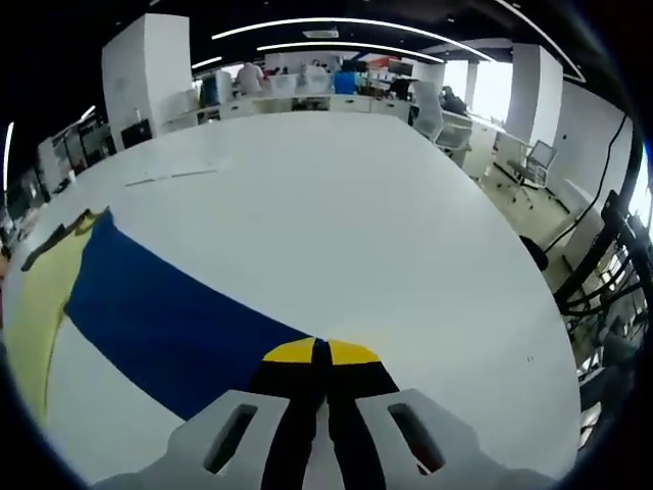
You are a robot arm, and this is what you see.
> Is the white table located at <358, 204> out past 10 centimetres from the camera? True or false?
true
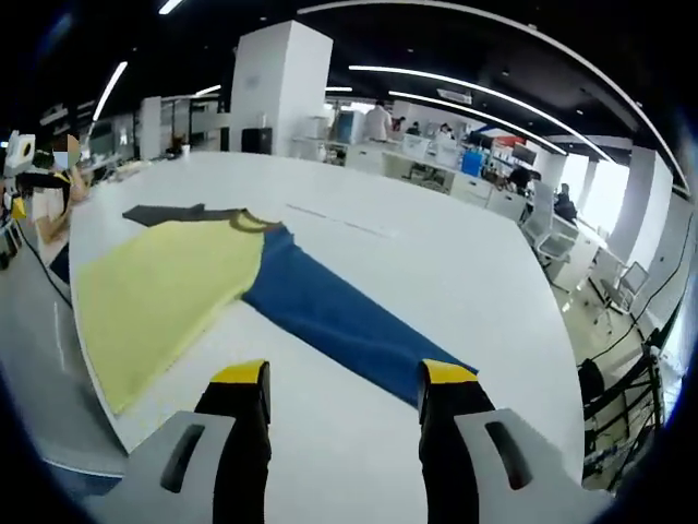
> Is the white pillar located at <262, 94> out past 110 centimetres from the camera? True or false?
true
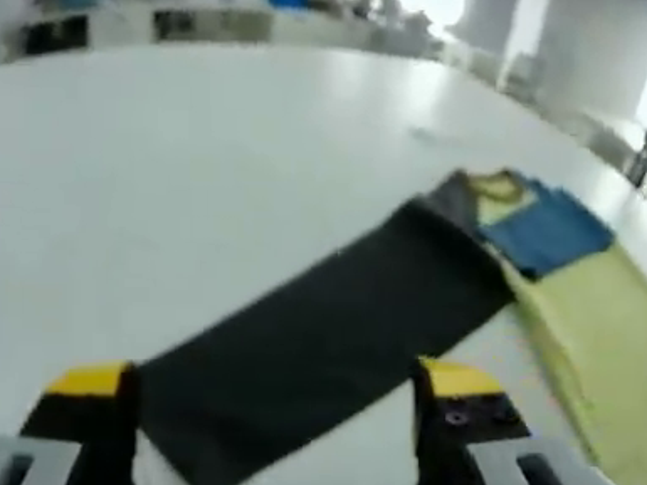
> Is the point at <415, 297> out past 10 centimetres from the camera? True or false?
true
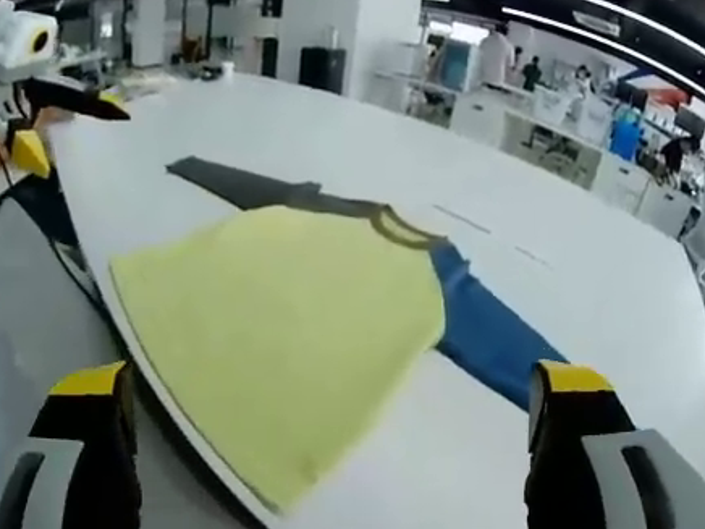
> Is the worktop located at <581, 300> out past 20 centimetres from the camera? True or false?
true
